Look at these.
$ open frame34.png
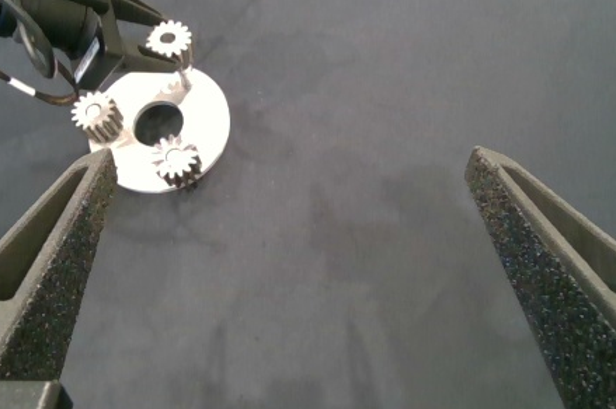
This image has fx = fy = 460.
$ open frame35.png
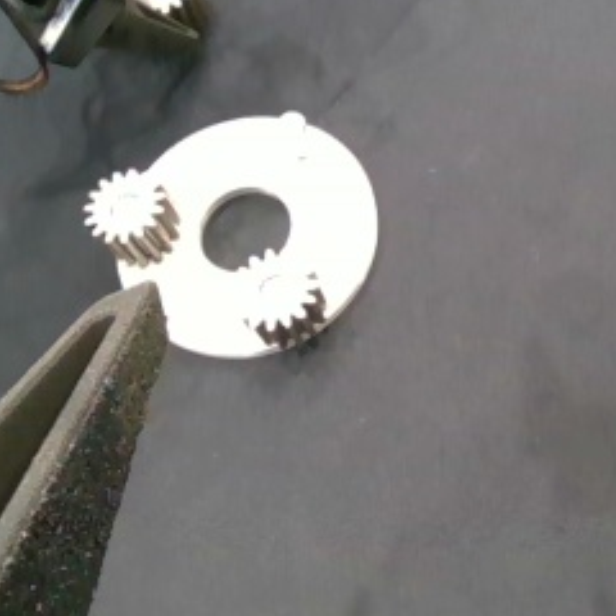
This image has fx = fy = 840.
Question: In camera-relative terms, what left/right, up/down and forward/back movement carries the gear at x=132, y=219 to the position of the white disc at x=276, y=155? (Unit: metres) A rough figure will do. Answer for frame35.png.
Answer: 0.07 meters right, then 0.04 meters up, then 0.03 meters forward.

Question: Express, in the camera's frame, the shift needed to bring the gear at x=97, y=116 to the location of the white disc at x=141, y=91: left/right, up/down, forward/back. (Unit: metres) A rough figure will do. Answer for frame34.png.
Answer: 0.03 meters right, then 0.03 meters up, then 0.05 meters forward.

